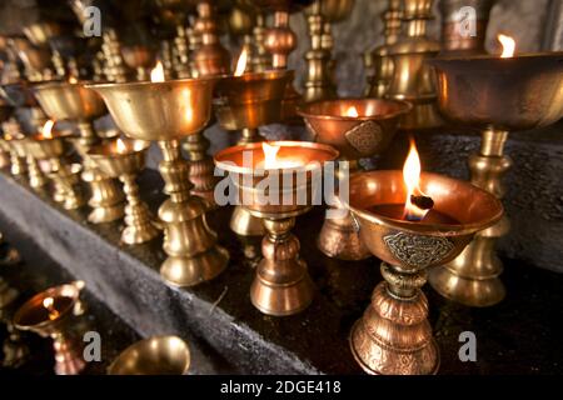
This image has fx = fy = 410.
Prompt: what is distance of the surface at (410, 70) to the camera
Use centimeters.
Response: 37.7 cm

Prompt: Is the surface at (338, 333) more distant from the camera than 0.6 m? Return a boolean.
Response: false

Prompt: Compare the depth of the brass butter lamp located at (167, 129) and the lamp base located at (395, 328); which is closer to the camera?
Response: the lamp base

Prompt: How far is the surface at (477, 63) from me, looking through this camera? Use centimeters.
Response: 23.1 cm

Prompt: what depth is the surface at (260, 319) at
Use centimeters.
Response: 32.0 cm

